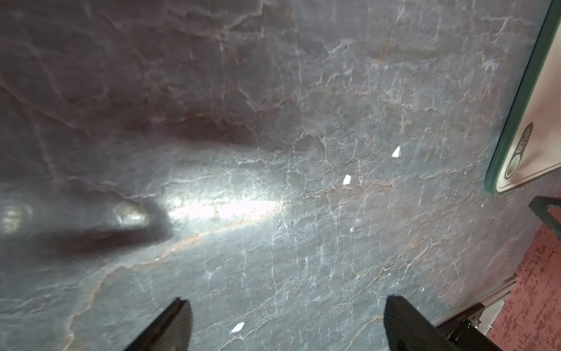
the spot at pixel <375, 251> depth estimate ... 21.2 cm
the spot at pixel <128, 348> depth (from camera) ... 7.1 cm
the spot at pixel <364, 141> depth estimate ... 15.6 cm
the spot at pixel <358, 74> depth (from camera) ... 13.5 cm
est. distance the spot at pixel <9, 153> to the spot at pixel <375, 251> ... 22.5 cm
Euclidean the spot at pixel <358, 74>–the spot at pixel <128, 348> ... 14.6 cm
